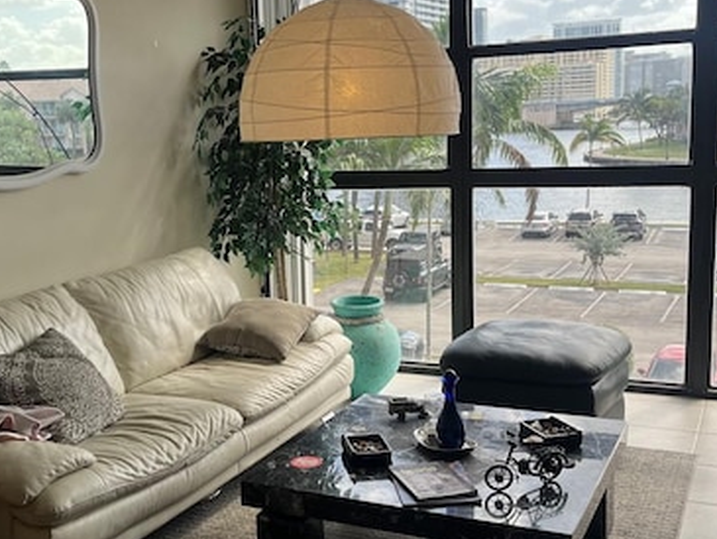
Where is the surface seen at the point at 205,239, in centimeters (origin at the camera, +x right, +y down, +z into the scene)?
(-82, -16, 492)

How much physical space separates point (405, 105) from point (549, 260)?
2.45 m

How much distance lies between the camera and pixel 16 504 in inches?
96.9

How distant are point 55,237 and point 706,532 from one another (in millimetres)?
2712

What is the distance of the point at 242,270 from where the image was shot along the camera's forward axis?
5224 millimetres

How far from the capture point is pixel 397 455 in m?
2.85

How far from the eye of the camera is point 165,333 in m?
3.87

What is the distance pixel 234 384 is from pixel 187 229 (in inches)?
56.3

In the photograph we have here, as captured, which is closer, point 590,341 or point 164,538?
point 164,538

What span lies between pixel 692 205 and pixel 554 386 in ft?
4.67

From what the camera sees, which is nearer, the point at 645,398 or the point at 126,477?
the point at 126,477

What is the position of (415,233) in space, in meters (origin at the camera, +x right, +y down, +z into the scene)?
(0.31, -0.20, 5.17)

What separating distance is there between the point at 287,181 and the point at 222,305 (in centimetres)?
88

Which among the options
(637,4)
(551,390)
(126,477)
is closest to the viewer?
(126,477)

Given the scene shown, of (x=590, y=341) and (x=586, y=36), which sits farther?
(x=586, y=36)

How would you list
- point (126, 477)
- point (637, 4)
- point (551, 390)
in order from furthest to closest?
point (637, 4) → point (551, 390) → point (126, 477)

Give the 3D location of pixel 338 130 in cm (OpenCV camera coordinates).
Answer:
(-6, -39, 265)

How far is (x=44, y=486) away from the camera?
2492 millimetres

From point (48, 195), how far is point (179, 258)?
73 centimetres

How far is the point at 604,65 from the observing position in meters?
4.66

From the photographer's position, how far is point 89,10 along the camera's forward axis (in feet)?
12.9

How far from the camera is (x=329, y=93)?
263 centimetres

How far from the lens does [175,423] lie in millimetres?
3090
